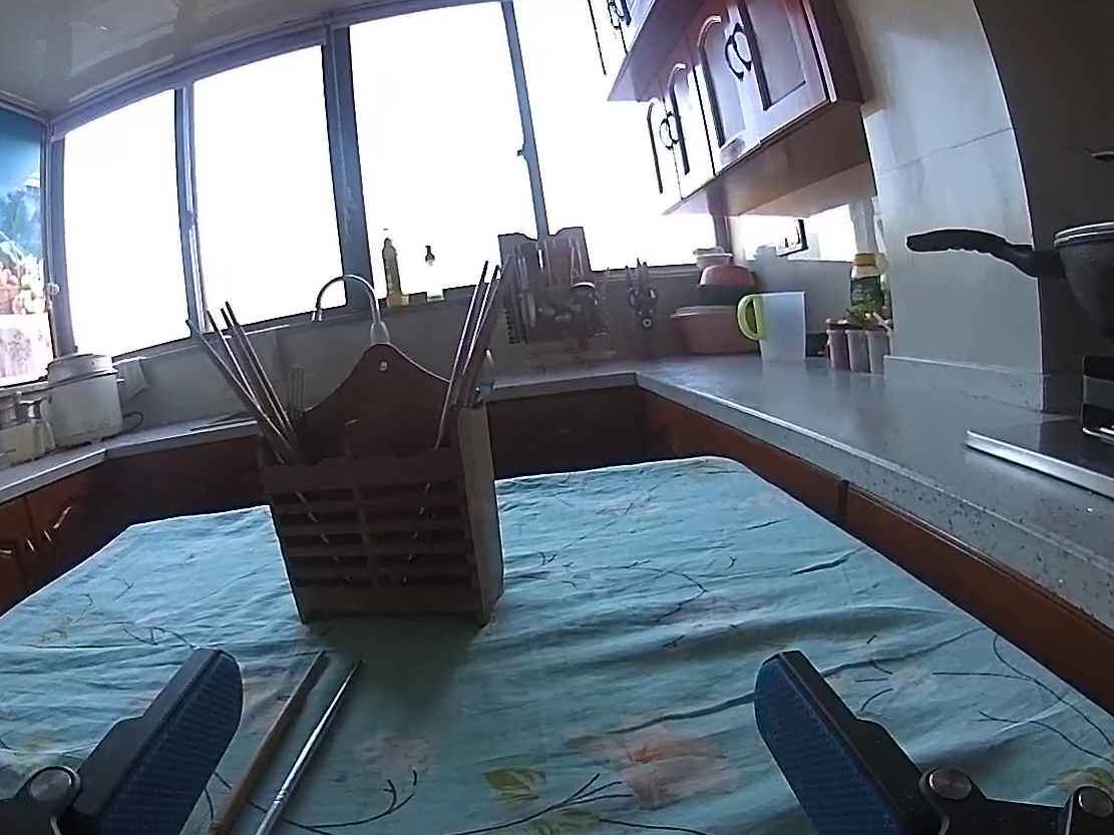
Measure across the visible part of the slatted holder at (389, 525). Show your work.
Real span ≈ 18.4 cm
Edges: (365, 352), (391, 612)
Span in pixels = √((391 − 365)² + (612 − 352)²) = 261 px
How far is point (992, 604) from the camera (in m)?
0.28
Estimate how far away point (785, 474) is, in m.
0.63
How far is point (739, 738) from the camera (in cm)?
23.5
